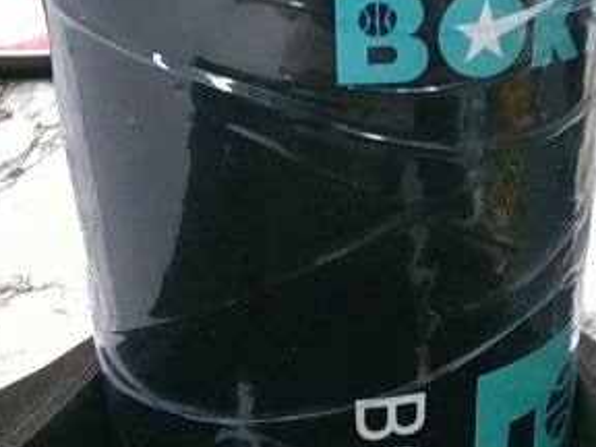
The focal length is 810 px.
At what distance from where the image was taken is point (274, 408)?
0.087 metres

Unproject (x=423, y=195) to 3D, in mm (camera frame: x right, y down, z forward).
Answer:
(12, -3, 78)

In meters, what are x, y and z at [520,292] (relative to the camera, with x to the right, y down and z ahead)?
(0.024, 0.008, 0.087)

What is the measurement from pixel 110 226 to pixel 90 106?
0.51 inches

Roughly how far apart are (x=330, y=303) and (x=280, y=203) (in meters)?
0.011

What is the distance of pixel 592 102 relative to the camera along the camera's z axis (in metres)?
0.089

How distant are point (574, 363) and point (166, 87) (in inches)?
2.46

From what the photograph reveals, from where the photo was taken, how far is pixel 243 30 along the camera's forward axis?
0.074 m

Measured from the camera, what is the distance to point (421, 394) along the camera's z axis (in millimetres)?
85

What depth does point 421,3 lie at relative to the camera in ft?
0.237

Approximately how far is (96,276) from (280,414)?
0.091ft

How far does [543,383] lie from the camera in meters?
0.094

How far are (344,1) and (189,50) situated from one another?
1.5cm

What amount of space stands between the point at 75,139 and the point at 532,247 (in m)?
0.051

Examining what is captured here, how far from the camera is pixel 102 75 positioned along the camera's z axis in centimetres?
8.3

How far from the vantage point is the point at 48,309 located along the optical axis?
38.2 cm

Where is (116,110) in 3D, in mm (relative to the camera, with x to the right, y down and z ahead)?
(-18, -11, 83)

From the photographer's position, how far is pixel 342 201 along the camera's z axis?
78mm
